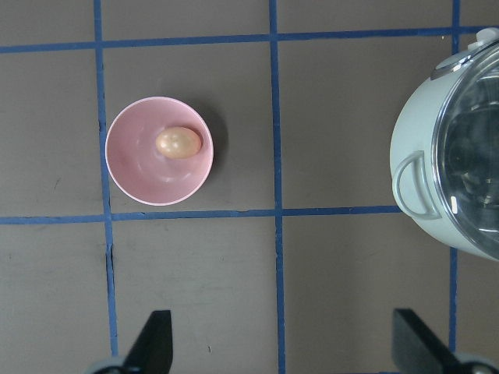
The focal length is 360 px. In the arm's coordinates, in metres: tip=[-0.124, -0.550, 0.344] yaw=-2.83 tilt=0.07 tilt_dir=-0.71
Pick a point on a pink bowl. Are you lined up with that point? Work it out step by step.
Pink bowl: at (154, 179)
Where the gripper would land: (269, 218)
Error right in the image ≈ -0.158 m
Error up in the image ≈ 0.055 m
Image right, in the arm's axes = (cos(yaw), sin(yaw)) = (cos(-2.83), sin(-2.83)) = (-0.952, -0.307)
Image up, in the arm's axes = (-sin(yaw), cos(yaw)) = (0.307, -0.952)
Move = error right × image right + error up × image up = -0.158 × (-0.952, -0.307) + 0.055 × (0.307, -0.952) = (0.167, -0.004) m
New position = tip + move = (-0.124, -0.550) + (0.167, -0.004) = (0.043, -0.554) m
Distance to move = √(0.167² + (-0.004)²) = 0.167 m
Lined up (within 0.02 m)? 0.167 ≥ 0.02, so no
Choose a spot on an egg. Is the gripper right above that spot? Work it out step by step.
Egg: at (175, 142)
Where the gripper would land: (269, 218)
Error right in the image ≈ -0.120 m
Error up in the image ≈ 0.103 m
Image right, in the arm's axes = (cos(yaw), sin(yaw)) = (cos(-2.83), sin(-2.83)) = (-0.952, -0.307)
Image up, in the arm's axes = (-sin(yaw), cos(yaw)) = (0.307, -0.952)
Move = error right × image right + error up × image up = -0.120 × (-0.952, -0.307) + 0.103 × (0.307, -0.952) = (0.146, -0.061) m
New position = tip + move = (-0.124, -0.550) + (0.146, -0.061) = (0.022, -0.611) m
Distance to move = √(0.146² + (-0.061)²) = 0.158 m
Lined up (within 0.02 m)? 0.158 ≥ 0.02, so no
